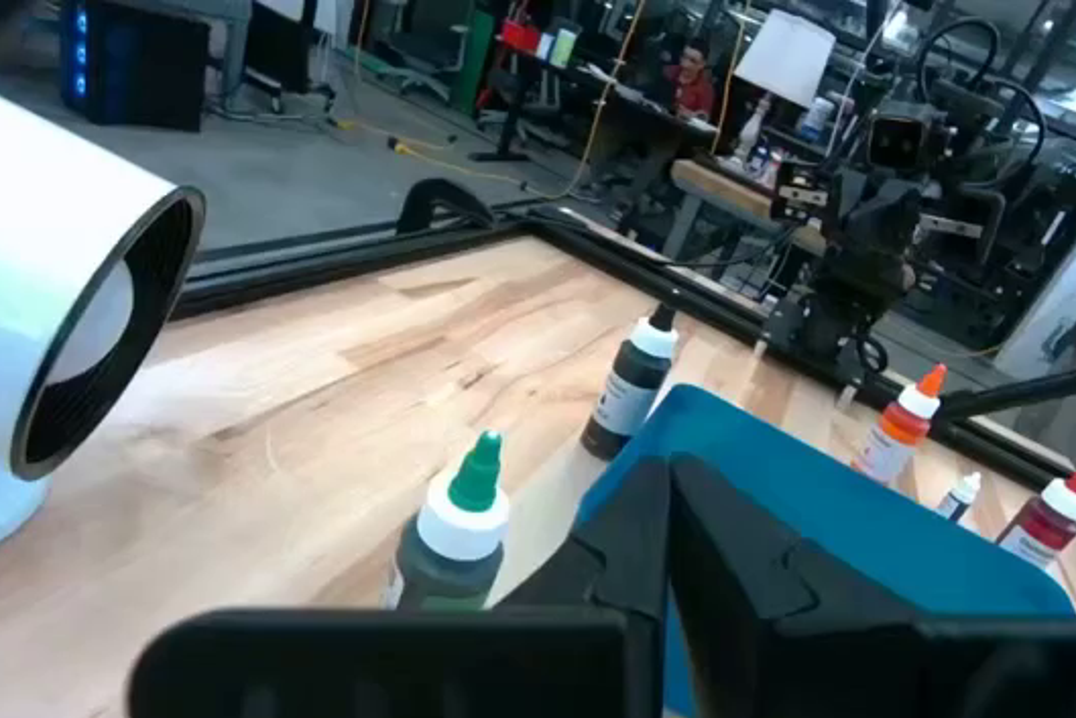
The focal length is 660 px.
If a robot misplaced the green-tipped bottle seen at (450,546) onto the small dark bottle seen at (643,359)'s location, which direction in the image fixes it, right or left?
Left.
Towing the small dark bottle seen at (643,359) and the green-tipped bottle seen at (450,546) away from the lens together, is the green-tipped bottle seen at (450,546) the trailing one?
Yes.
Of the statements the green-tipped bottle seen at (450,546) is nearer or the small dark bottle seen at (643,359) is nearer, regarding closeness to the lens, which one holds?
The green-tipped bottle is nearer.
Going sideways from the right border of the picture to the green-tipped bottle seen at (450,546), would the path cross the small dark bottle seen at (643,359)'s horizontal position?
Yes.
